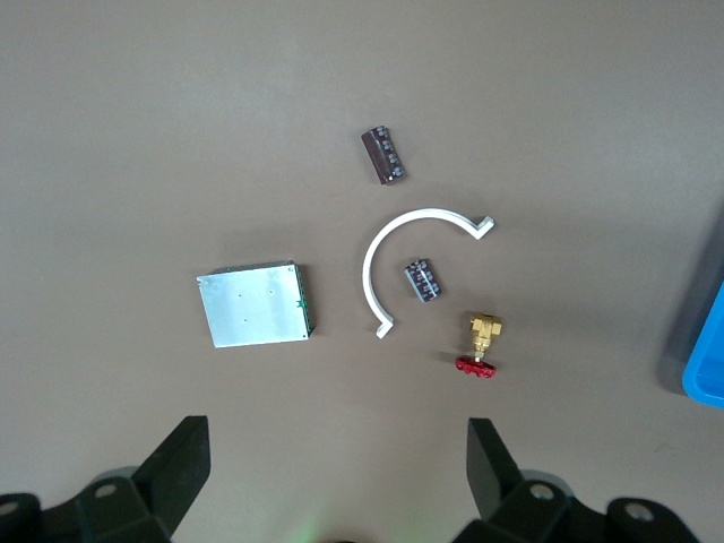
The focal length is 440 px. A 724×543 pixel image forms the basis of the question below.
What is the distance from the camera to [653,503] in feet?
0.319

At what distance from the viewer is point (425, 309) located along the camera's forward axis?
565mm

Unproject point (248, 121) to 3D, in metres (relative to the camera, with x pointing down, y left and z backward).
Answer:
(-0.187, 0.142, -0.528)

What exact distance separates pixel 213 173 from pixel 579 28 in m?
0.449

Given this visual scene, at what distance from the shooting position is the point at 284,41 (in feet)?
1.639

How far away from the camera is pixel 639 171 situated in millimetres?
492

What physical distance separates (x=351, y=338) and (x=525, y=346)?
0.742ft

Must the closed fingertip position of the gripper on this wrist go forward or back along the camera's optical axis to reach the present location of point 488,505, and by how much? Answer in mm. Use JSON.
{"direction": "back", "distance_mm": 40}

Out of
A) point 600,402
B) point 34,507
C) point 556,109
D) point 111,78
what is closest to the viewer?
point 34,507

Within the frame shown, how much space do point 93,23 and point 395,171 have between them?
402 mm

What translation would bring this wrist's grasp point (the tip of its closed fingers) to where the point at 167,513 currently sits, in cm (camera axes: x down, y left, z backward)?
(0.5, 4.6, 4.1)

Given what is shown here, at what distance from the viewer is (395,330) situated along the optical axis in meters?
0.578

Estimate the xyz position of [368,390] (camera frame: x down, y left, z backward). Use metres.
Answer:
(0.158, -0.004, -0.605)

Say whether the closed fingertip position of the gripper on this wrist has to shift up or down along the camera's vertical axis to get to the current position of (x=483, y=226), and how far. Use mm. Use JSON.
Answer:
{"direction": "up", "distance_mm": 119}

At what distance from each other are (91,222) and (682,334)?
0.775 meters

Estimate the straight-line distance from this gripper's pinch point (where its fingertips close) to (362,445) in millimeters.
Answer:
498

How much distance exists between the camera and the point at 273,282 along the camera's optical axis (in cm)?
54.2

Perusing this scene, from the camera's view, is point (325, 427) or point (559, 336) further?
point (325, 427)

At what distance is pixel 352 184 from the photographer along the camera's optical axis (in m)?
0.535

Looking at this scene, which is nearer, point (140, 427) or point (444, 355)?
point (444, 355)

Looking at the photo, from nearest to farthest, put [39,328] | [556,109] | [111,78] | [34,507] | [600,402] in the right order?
[34,507]
[556,109]
[111,78]
[600,402]
[39,328]

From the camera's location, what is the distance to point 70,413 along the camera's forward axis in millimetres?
673

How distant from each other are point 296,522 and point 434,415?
11.35 inches

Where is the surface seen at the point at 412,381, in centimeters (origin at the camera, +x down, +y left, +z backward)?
(14.3, -6.3, -59.4)

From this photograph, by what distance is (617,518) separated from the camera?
3.70 inches

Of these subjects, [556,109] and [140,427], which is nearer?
[556,109]

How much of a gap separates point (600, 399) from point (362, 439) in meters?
0.324
